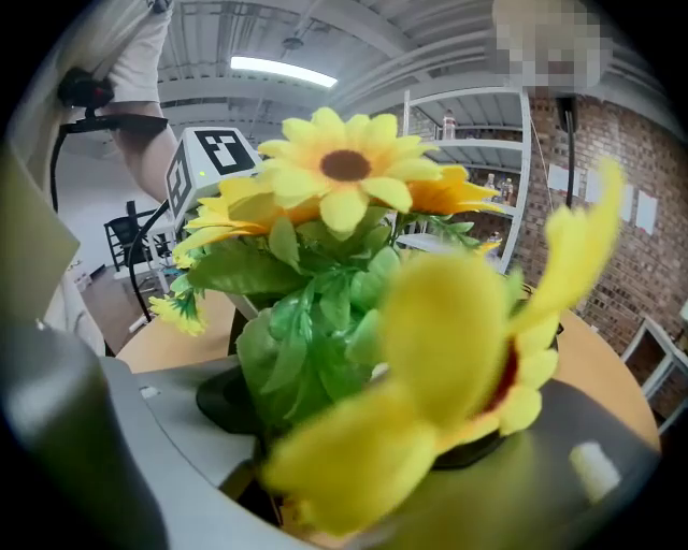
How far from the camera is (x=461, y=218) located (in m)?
1.459

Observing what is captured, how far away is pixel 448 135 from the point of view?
935 mm

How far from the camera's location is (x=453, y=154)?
108.4cm

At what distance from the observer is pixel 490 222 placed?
48.30 inches

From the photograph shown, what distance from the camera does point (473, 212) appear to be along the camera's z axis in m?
1.339

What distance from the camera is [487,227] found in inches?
49.64
